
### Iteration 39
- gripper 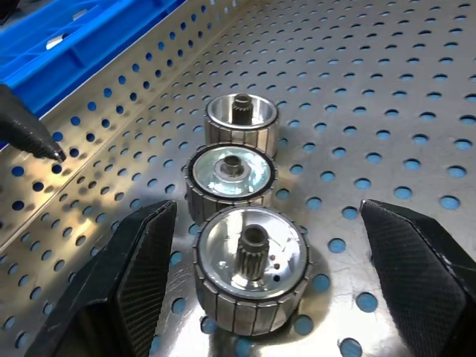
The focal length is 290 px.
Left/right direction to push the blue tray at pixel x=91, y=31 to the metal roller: right.

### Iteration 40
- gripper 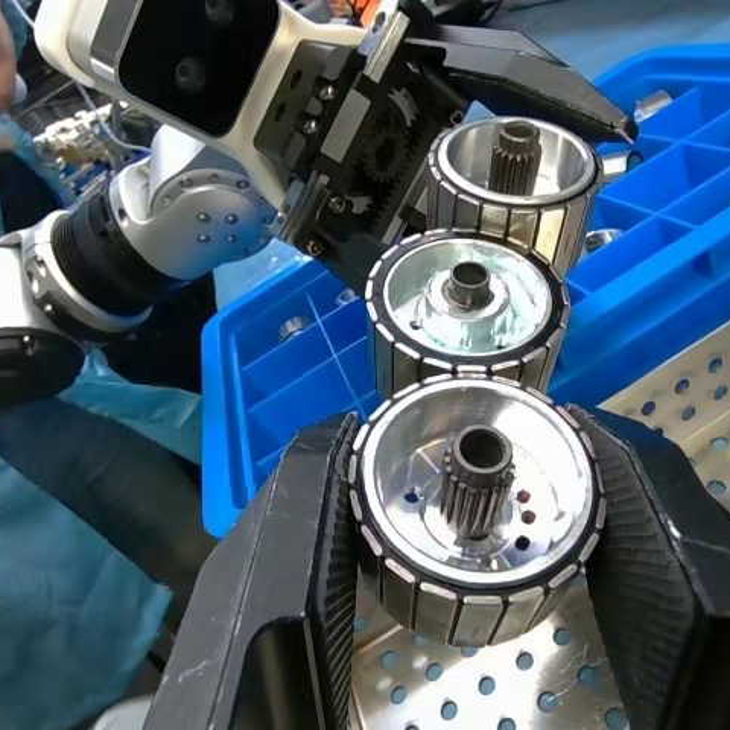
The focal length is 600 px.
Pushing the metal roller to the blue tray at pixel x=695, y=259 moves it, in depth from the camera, farther
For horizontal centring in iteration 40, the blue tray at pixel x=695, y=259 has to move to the left.
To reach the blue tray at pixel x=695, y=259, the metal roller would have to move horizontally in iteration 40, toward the right.
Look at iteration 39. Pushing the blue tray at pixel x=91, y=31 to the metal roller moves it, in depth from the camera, closer
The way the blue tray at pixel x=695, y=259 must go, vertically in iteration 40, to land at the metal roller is down.
